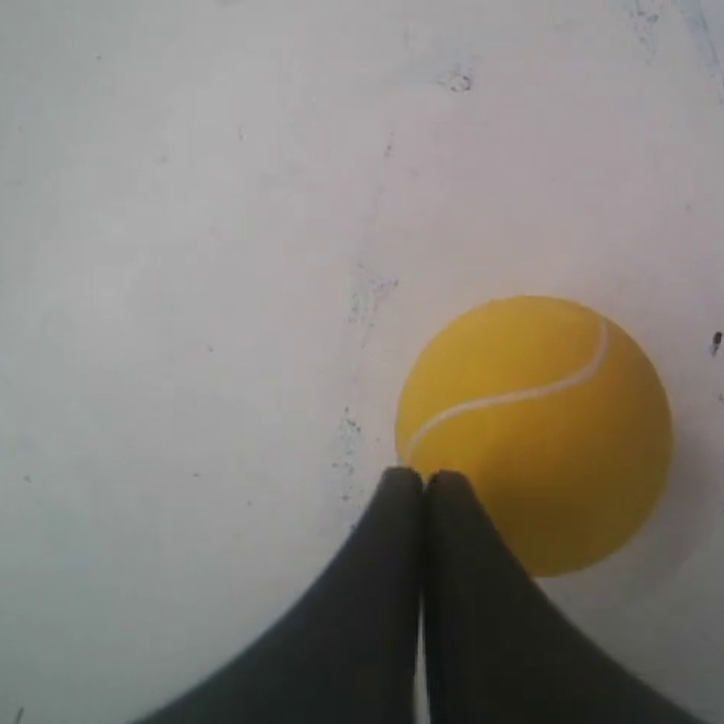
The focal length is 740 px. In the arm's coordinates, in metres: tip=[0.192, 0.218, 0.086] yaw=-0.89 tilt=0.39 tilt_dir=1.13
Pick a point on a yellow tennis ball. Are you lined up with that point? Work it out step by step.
Yellow tennis ball: at (533, 398)
Spot straight below the gripper: (470, 448)
Gap right in the picture ~ 0.018 m
Gap up in the picture ~ 0.019 m
Picture right, in the arm's axes = (cos(yaw), sin(yaw)) = (cos(-0.89), sin(-0.89)) = (0.629, -0.777)
Picture up, in the arm's axes = (-sin(yaw), cos(yaw)) = (0.777, 0.629)
Move = gap right * picture right + gap up * picture up = 0.018 * (0.629, -0.777) + 0.019 * (0.777, 0.629) = (0.026, -0.002) m
Goal = tip + move = (0.192, 0.218) + (0.026, -0.002) = (0.218, 0.216) m
Distance to move = sqrt(0.026**2 + (-0.002)**2) = 0.026 m
Lined up (within 0.02 m)? 0.026 >= 0.02, so no
